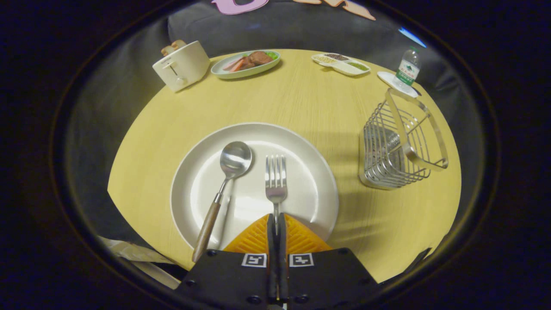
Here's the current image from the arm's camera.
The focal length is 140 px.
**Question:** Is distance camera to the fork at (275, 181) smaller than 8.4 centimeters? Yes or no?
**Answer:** no

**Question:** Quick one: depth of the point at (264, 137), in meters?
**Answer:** around 0.201 meters

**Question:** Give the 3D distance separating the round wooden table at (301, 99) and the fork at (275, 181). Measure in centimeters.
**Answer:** around 19.2 centimeters

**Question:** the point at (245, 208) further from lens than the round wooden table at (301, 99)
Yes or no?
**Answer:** no

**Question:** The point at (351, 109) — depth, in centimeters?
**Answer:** around 23.5 centimeters

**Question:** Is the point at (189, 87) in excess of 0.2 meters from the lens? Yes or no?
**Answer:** yes

